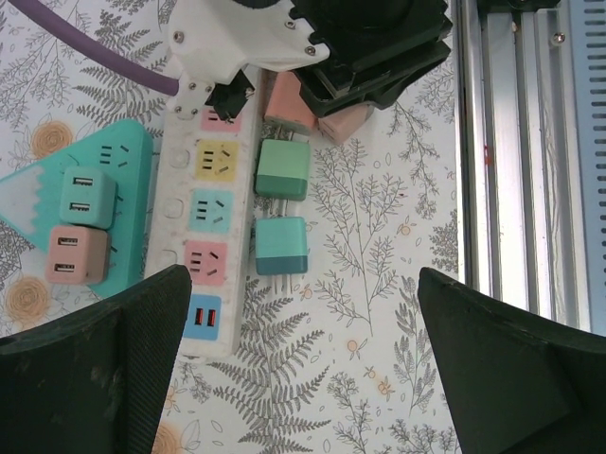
> If the gripper moved sideways into the teal house-shaped socket block near x=131, y=175, which side of the gripper, left or right, would trail behind the contact, as the camera sees it?
Right.
> To approach the white power strip from the side away from the pink plug near x=75, y=253, do I come in from the right or left, in the camera view?
Right.
> Between saying the teal house-shaped socket block near x=131, y=175 is on the photo's right and saying it is on the photo's left, which is the mistake, the first or the second?
The first.
> Leave the leftmost of the two items and take the other. Which one gets taken, the pink plug near x=75, y=253 or the green plug near x=285, y=170?
The green plug.
> Which of the gripper's sides, right or left, faces the white power strip from the wrist camera's view?
Left.
